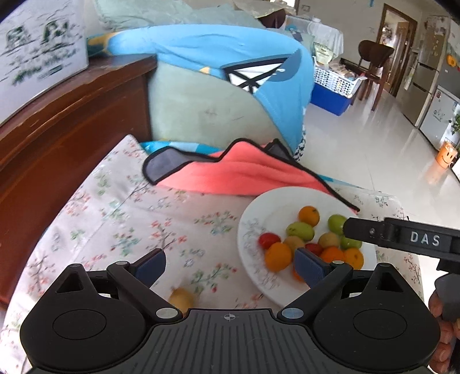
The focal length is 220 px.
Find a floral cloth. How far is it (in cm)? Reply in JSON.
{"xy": [117, 217], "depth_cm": 28.1}
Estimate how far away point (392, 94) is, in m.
2.871
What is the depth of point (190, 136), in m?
0.434
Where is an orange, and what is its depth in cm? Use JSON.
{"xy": [309, 215], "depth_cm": 28.1}
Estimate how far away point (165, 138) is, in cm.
45.5
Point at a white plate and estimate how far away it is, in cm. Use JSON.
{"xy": [273, 211], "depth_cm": 30.6}
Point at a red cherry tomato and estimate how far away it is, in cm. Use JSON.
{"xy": [267, 239], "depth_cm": 25.2}
